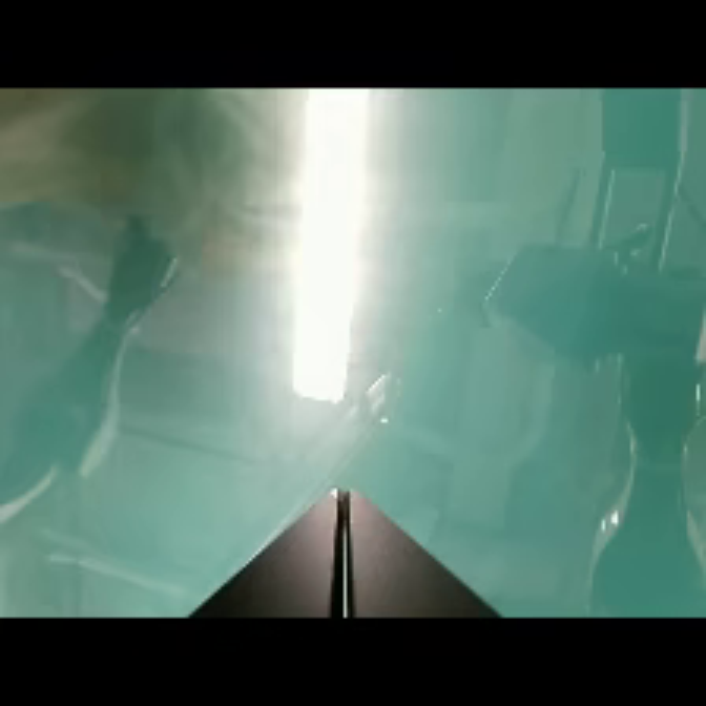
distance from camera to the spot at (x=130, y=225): 282 millimeters
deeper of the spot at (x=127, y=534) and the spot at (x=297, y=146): the spot at (x=127, y=534)
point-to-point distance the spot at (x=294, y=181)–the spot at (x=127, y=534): 183 millimeters
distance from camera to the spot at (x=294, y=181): 254 millimeters
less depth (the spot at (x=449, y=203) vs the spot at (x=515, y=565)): the spot at (x=449, y=203)
